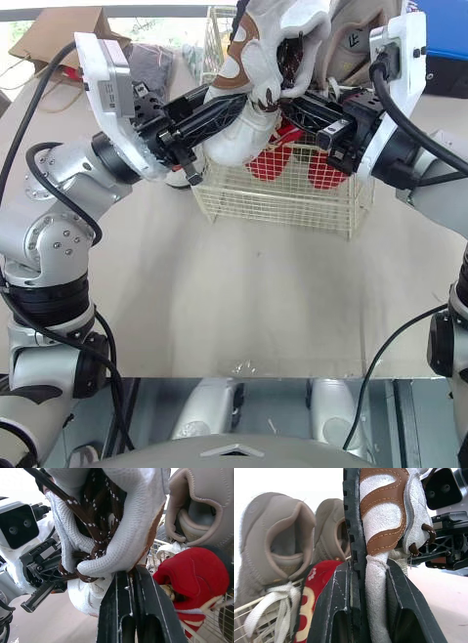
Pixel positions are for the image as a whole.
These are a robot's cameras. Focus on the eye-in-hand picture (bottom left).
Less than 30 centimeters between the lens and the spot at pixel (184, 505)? Yep.
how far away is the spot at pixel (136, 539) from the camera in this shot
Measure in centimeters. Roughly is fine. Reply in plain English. The spot at pixel (136, 539) is at a depth of 7 centimeters.
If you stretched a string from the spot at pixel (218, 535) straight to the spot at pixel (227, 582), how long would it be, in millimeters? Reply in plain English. Measured point to point, the spot at pixel (218, 535) and the spot at pixel (227, 582) are 49 millimeters apart.
